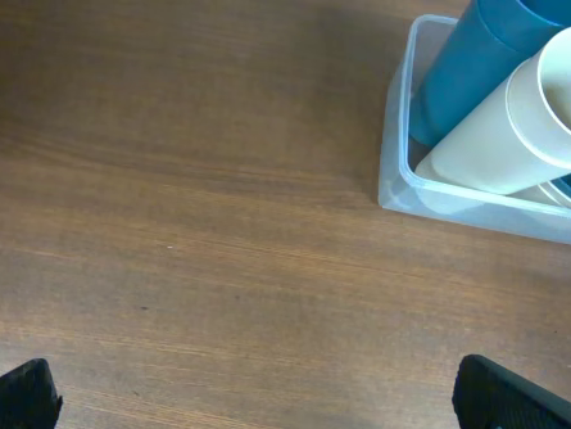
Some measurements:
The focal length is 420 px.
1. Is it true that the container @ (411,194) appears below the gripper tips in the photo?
no
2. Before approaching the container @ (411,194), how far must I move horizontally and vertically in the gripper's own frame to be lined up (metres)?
right 0.141 metres, then down 0.067 metres
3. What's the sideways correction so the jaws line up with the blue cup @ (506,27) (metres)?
right 0.180 metres
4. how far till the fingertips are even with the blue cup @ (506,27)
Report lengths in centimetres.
26.6 centimetres
